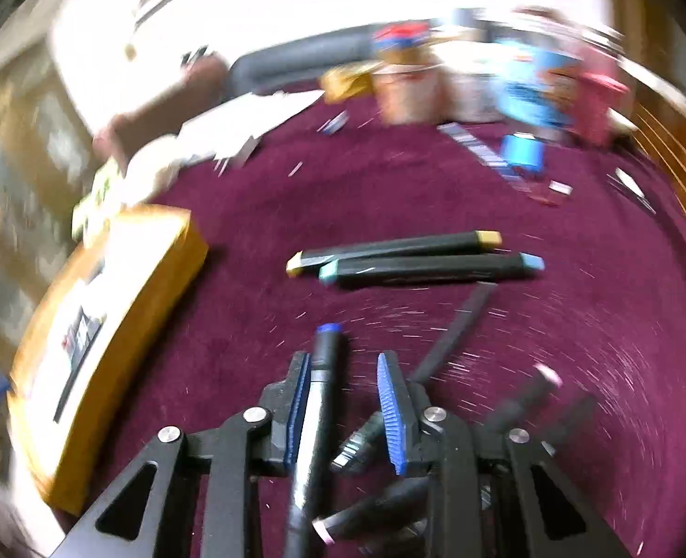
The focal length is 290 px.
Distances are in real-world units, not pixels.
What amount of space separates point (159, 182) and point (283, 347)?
39.3cm

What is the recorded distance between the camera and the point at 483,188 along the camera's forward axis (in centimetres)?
23.5

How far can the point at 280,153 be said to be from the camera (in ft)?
1.144

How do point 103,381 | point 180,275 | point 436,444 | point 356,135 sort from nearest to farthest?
point 436,444, point 103,381, point 180,275, point 356,135

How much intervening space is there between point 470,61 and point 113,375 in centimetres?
49.3

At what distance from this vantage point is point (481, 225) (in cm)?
20.9

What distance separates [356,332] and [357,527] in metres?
0.117

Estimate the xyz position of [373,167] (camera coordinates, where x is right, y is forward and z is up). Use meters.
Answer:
(0.032, 0.284, 0.117)

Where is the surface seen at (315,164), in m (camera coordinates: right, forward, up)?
(-0.031, 0.310, 0.131)

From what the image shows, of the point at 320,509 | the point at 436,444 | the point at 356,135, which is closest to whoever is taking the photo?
the point at 436,444

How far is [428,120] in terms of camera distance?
1.048 feet

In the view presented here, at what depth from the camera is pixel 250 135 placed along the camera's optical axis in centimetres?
35.8

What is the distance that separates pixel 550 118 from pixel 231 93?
5.534ft

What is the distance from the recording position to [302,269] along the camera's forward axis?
209mm

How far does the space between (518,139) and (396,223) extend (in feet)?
0.634

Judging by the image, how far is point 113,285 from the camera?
264mm

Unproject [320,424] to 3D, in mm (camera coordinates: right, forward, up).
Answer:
(-12, 135, -76)

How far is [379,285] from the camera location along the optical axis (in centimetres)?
19.5

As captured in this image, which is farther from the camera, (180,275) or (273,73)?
(273,73)

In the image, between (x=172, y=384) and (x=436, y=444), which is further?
(x=172, y=384)

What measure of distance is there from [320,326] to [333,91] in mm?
459

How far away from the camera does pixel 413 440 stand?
6.9 centimetres

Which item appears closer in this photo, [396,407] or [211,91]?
[396,407]
